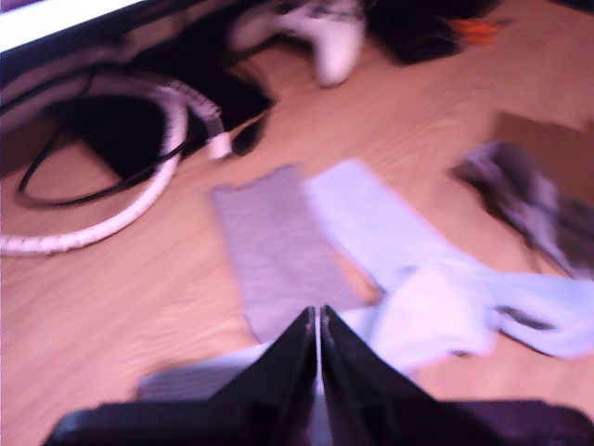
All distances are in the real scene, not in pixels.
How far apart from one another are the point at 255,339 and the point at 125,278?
111 mm

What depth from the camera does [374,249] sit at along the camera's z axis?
328 mm

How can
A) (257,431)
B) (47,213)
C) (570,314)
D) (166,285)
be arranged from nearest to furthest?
(257,431) → (570,314) → (166,285) → (47,213)

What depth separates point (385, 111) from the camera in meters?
0.444

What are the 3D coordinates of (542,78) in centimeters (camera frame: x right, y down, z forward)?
(27.4, -17.1, 48.3)

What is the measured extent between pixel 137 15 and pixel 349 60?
222 millimetres

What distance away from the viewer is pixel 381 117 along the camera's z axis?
437mm

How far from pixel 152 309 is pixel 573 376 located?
0.288 metres

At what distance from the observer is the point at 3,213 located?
350 mm

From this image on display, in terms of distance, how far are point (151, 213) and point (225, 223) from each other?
0.064 metres

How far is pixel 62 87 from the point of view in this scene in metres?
0.418

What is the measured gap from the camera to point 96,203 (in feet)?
1.175

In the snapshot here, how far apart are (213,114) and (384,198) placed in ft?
0.618

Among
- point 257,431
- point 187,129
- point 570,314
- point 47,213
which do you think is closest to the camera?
point 257,431

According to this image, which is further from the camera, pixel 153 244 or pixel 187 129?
pixel 187 129

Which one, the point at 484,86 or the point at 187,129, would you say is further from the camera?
the point at 484,86

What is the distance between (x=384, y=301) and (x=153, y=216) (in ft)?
0.661

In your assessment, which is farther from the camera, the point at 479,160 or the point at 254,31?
the point at 254,31

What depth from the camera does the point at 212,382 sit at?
0.267 metres

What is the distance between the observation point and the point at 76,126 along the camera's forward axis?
0.404 meters

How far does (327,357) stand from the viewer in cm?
10.8

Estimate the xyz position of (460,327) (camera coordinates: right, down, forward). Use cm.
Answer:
(9.9, 6.2, 26.4)

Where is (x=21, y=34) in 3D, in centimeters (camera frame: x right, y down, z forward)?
(-18.7, -12.8, 27.7)
